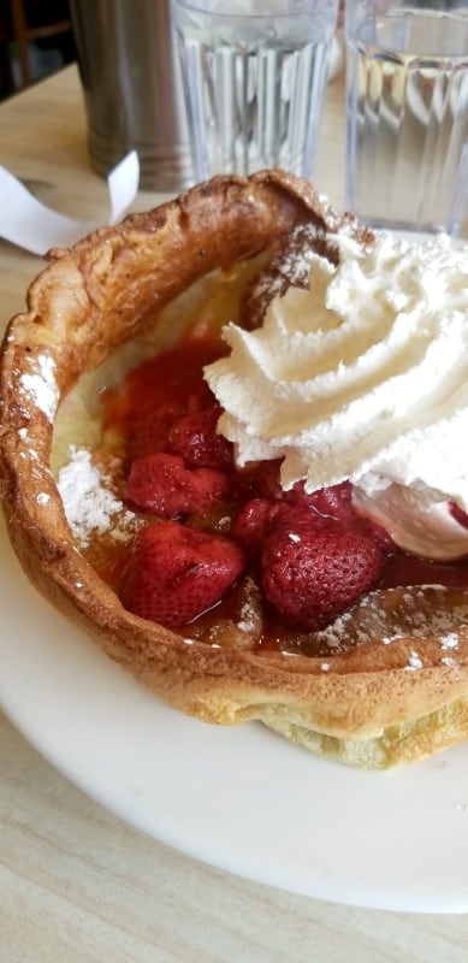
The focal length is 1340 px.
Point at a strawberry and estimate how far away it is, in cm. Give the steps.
Location: (178, 573)
Edge pixels: (120, 591), (242, 553)
Apparent span = sqrt((242 - 120)^2 + (591 - 553)^2) = 128 px
Real span: about 3.1 cm
Distance from the camera = focal length * real span / apparent span = 1340 * 3.1 / 128 = 32.5 cm
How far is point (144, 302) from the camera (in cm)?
41.4
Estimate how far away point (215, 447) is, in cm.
36.3
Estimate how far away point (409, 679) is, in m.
0.29
